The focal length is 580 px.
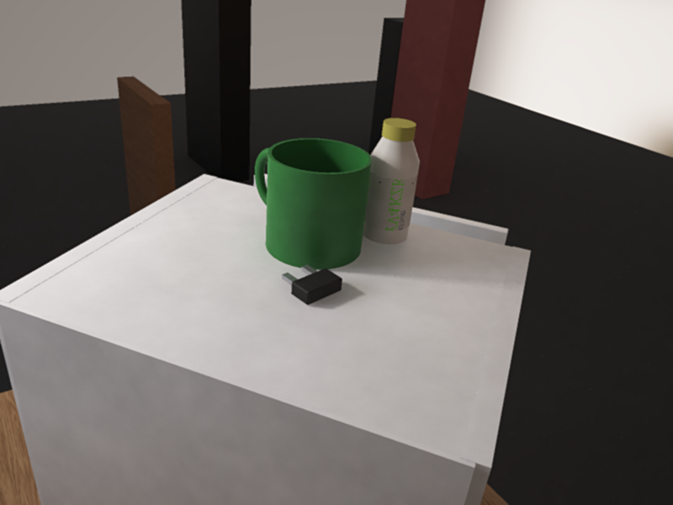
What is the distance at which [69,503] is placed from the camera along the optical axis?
524mm

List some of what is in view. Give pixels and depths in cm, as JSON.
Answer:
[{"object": "plug", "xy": [314, 284], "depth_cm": 46.6}, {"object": "mug", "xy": [314, 201], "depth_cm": 48.1}, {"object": "bottle", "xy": [392, 183], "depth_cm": 53.7}]

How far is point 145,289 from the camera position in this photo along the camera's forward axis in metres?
0.464

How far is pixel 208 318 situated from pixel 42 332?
121 mm

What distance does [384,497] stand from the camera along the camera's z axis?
0.371 m

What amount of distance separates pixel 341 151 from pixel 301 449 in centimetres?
28.2

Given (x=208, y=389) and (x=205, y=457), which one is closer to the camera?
(x=208, y=389)

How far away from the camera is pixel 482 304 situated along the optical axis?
486 millimetres

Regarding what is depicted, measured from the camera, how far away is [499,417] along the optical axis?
36.9 centimetres

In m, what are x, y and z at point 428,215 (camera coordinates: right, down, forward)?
(0.109, -0.043, 0.685)

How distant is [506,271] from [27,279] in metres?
0.413

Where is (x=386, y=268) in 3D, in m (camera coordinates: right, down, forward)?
(0.046, 0.014, 0.526)

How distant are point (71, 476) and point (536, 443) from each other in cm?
163.2

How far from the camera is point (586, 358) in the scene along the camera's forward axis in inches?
88.00

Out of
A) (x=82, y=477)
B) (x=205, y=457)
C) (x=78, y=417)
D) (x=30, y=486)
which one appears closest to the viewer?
(x=205, y=457)

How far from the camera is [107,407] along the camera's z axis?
1.438 ft

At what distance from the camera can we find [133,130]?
221.9 cm
